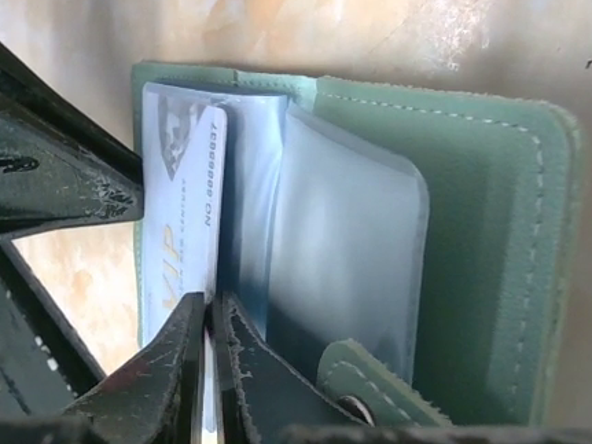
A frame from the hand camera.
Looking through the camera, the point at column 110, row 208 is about 17.8 centimeters away.
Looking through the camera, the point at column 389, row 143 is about 12.0 centimeters away.
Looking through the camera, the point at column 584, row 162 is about 10.1 centimeters away.
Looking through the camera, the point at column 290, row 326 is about 13.8 centimeters away.
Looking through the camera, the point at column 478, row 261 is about 11.0 centimeters away.
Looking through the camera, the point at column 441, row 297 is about 11.6 centimeters away.
